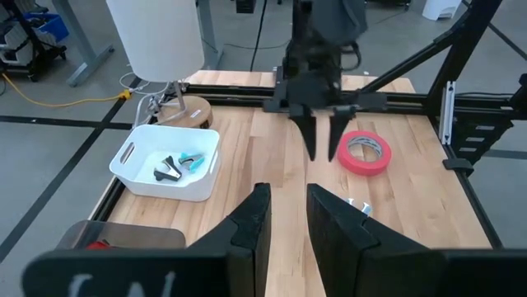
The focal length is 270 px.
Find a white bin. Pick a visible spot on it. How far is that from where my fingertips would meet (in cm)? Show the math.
Where the fingertips would meet: at (290, 197), depth ≈ 11.0 cm
White bin: at (154, 143), depth ≈ 61.1 cm
Ahead = object depth - fingertip depth = 61.1 - 11.0 = 50.1 cm
Right of the fingertips ≈ -26.6 cm
Down from the fingertips ≈ -3.8 cm
Total distance = √(ahead² + right² + down²) = √(50.1² + (-26.6)² + (-3.8)²) = 56.9 cm
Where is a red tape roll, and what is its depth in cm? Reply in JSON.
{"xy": [366, 168], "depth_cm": 57.5}
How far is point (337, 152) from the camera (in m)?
0.629
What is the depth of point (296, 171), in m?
0.601
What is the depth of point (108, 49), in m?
2.786
